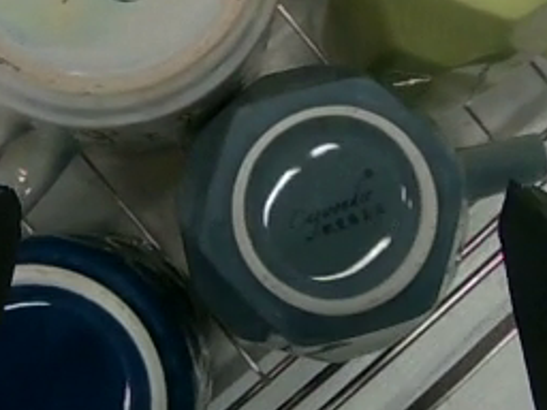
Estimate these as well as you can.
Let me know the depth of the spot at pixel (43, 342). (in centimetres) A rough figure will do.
21 cm.

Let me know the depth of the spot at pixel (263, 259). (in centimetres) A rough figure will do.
19 cm.

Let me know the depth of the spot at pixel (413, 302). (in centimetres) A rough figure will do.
19 cm.

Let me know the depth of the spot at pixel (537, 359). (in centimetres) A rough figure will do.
13 cm.

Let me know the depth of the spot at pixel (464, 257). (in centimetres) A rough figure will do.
32 cm.

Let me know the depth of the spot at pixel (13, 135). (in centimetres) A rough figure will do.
21 cm.

